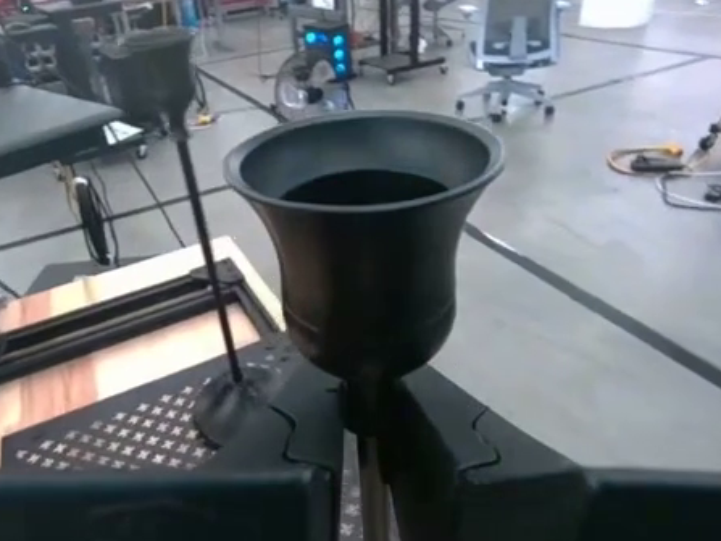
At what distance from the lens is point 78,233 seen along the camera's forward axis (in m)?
2.60

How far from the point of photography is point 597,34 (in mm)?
5439

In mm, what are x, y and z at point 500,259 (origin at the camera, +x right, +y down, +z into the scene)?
(594, -48, 2323)

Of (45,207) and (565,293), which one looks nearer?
(565,293)

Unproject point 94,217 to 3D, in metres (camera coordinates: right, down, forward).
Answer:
(-0.739, -0.148, 1.398)

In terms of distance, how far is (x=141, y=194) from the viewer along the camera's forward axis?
294.3cm

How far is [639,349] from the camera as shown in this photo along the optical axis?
183.1cm

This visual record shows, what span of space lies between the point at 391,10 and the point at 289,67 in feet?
4.85

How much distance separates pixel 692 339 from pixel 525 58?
2.39m

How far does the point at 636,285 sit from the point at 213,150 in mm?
2597

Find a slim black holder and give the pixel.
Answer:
(363, 257)

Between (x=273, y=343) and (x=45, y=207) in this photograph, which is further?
(x=45, y=207)

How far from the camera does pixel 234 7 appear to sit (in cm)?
539.2

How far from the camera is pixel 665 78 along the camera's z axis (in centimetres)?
428.2

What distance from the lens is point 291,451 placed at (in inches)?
2.43

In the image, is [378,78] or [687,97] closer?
[687,97]

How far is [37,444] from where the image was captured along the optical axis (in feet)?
1.05

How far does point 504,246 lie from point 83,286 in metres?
1.99
